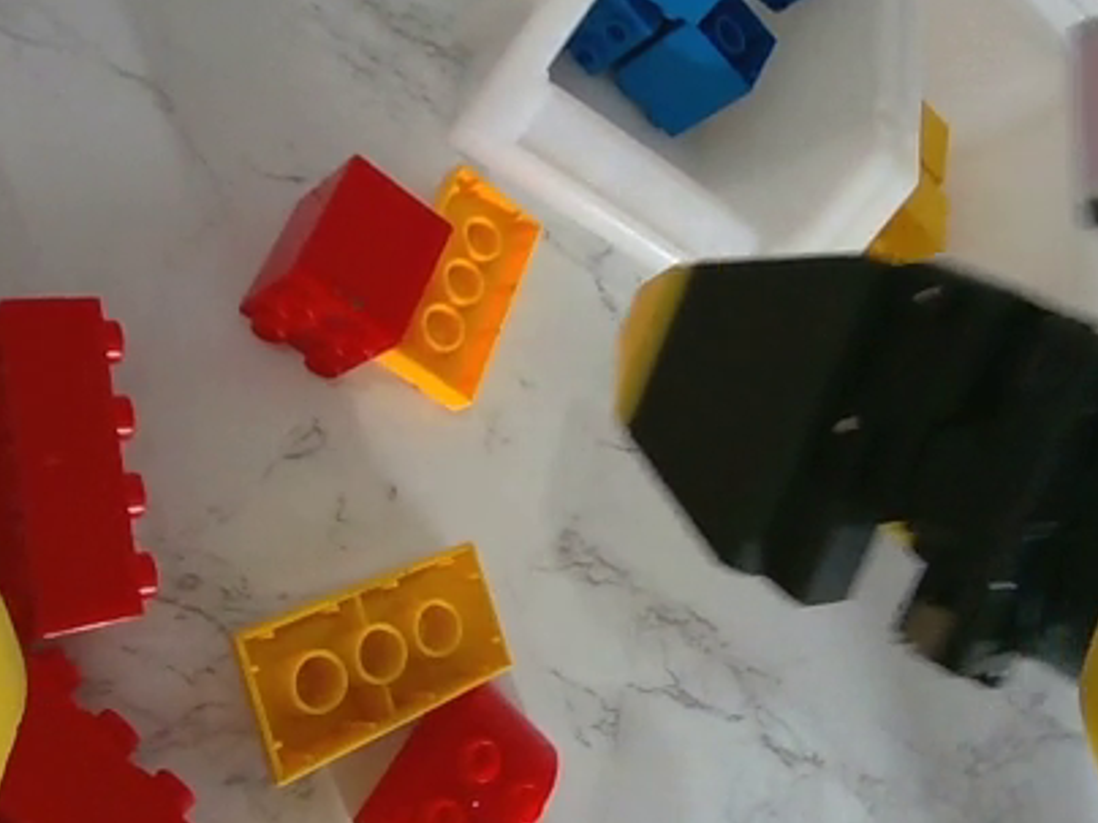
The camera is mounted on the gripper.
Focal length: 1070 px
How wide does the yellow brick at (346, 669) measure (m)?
About 0.031 m.

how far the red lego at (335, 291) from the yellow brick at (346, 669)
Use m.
About 0.085 m.

